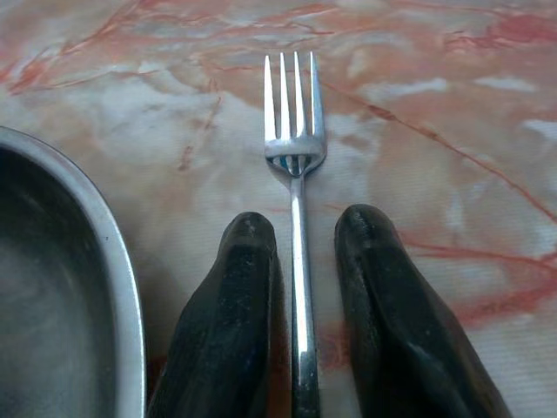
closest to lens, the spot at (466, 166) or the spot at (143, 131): spot at (466, 166)
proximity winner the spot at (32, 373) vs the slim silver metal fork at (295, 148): spot at (32, 373)
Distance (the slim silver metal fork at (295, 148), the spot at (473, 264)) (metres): 0.07
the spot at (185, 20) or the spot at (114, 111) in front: spot at (114, 111)
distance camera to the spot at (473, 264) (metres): 0.11
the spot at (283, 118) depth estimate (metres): 0.14
